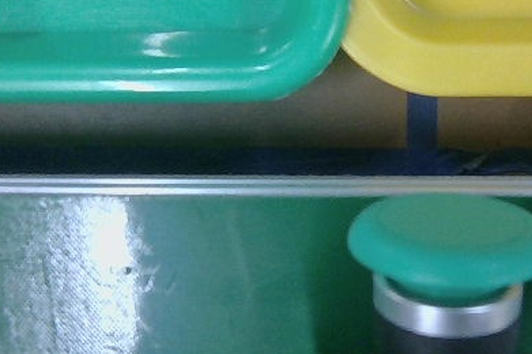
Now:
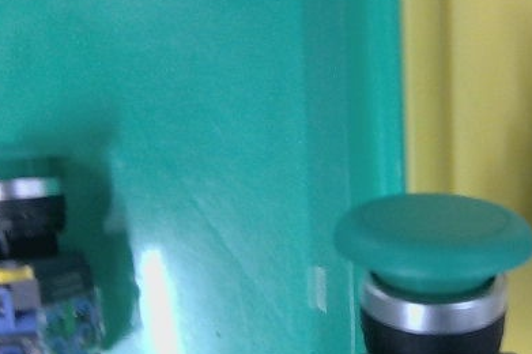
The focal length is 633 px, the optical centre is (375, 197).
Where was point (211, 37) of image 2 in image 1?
out of view
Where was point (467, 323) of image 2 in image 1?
moved
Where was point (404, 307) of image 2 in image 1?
moved
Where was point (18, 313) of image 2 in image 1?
out of view
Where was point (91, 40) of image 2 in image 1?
out of view
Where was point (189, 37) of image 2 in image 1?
out of view
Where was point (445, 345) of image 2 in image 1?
moved
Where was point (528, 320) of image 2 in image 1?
out of view
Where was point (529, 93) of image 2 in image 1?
out of view
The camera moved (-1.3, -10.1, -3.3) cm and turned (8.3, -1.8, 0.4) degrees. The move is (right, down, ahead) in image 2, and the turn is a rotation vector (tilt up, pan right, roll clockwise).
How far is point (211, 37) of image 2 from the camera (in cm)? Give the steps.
In image 1: out of view, so can't triangulate
Depth by eye: about 23.1 cm
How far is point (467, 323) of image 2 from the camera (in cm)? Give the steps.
In image 1: it moved, so can't triangulate
Depth by eye: about 11.8 cm
